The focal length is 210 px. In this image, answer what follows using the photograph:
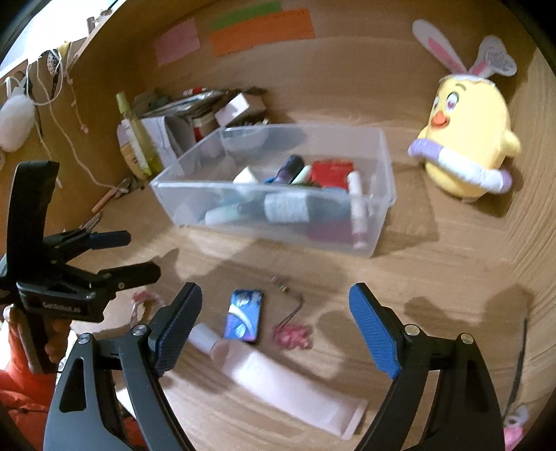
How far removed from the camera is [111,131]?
15.01 inches

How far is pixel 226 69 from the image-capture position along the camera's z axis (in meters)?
0.346

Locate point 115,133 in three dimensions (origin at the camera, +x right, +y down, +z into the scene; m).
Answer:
(-0.403, -0.248, 0.393)

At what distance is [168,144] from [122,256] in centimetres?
21.1

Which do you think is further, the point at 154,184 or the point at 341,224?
the point at 154,184

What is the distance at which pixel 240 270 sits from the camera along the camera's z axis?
0.698 feet

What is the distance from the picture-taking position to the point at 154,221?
0.305 m

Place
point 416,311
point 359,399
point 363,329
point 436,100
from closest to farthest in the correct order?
point 363,329
point 359,399
point 416,311
point 436,100

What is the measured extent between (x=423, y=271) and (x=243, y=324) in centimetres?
17.5

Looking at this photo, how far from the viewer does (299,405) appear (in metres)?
0.110

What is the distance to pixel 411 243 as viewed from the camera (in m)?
0.194

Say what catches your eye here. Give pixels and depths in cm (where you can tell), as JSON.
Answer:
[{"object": "thin dark cord", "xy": [300, 303]}, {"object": "white cap", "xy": [205, 339], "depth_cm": 14.4}]

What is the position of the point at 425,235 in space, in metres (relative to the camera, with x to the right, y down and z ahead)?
(0.169, 0.006, 0.196)

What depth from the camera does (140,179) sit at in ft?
1.398

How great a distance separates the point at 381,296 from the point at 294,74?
37.8 cm

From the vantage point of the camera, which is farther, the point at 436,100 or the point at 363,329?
the point at 436,100

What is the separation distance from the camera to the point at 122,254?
266mm

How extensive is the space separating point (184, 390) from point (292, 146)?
327 mm
